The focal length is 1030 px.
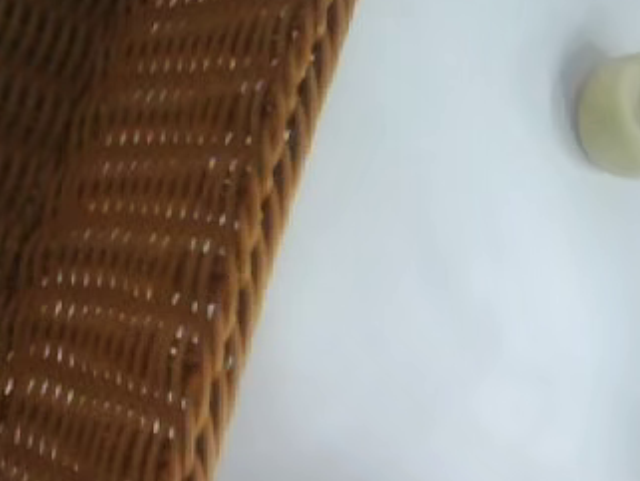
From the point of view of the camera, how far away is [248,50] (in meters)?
0.286

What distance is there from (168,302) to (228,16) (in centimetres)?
8.7

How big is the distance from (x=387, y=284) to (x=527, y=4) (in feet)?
0.502

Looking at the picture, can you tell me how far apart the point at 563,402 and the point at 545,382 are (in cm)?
1.8

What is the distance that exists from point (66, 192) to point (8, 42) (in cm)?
4.7

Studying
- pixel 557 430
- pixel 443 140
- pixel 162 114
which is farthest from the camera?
pixel 557 430

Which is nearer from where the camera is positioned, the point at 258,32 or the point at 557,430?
the point at 258,32

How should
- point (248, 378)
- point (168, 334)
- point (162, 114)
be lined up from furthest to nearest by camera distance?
point (248, 378) → point (162, 114) → point (168, 334)

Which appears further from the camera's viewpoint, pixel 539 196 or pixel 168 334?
pixel 539 196

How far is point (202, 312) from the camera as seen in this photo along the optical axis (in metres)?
0.258

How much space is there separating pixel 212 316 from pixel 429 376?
203mm

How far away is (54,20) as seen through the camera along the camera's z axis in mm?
314

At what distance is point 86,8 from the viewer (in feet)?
1.051

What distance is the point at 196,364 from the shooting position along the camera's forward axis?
0.835 ft

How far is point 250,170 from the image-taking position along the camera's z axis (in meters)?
0.264

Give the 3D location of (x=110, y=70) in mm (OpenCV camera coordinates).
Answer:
(-64, -52, 318)

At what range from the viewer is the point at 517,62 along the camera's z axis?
474mm

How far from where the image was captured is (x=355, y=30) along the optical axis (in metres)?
0.412

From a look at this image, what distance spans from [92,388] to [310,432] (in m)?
0.140

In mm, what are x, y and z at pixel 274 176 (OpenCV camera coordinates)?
(-12, -16, 264)

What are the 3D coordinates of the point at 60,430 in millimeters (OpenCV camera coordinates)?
(-70, 51, 279)

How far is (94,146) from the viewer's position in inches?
12.24

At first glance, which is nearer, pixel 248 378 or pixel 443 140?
pixel 248 378
